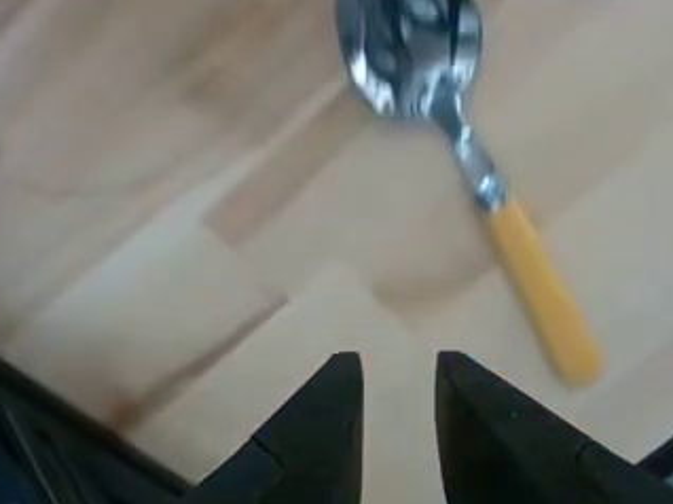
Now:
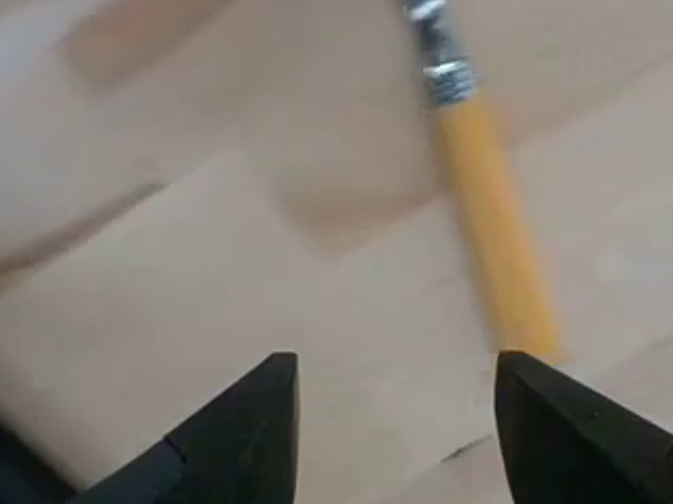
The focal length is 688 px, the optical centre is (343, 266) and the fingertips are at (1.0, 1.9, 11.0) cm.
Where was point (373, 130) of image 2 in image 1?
[438, 233]
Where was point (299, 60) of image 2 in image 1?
[377, 196]
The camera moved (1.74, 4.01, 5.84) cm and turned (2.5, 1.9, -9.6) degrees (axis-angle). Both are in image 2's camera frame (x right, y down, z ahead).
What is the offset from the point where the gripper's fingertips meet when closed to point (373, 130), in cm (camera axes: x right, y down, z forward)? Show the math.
Match in image 1: (438, 233)
Lens distortion: small
Without the rotation = (438, 233) rotated by (-2.5, -1.9, 9.6) degrees = (417, 277)
Shift in y = 277 − 130 = 147 px
Pixels from centre = 277 − 266 = 11 px
Depth = (focal length × move down − pixels from centre × move ahead) ÷ shift = (688 × 4.01 − 11 × 5.84) ÷ 147 = (2758.88 − 64.24) ÷ 147 = 2694.64 ÷ 147 = 18.3 cm
Right of the camera = (x − centre x) × depth ÷ focal length = (373 − 343) × 18.3 ÷ 688 = 0.8 cm
Down from the camera = (y − centre y) × depth ÷ focal length = (130 − 266) × 18.3 ÷ 688 = -3.6 cm
From the fingertips = (right, down, depth) − fingertips = (0.8, -3.6, 18.3) − (1.0, 1.9, 11.0) = (-0.2, -5.5, 7.3) cm
Would the fingertips close on that exact spot? no
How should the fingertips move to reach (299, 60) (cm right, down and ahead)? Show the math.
Match in image 1: (377, 196)
Lens distortion: small
Without the rotation = (377, 196) rotated by (-2.5, -1.9, 9.6) degrees = (363, 231)
Shift in y = 231 − 60 = 171 px
Pixels from centre = 231 − 266 = -35 px
Depth = (focal length × move down − pixels from centre × move ahead) ÷ shift = (688 × 4.01 − (-35) × 5.84) ÷ 171 = (2758.88 − (-204.4)) ÷ 171 = 2963.28 ÷ 171 = 17.3 cm
Right of the camera = (x − centre x) × depth ÷ focal length = (299 − 343) × 17.3 ÷ 688 = -1.1 cm
Down from the camera = (y − centre y) × depth ÷ focal length = (60 − 266) × 17.3 ÷ 688 = -5.2 cm
From the fingertips = (right, down, depth) − fingertips = (-1.1, -5.2, 17.3) − (1.0, 1.9, 11.0) = (-2.1, -7.1, 6.3) cm
Would the fingertips close on that exact spot? no
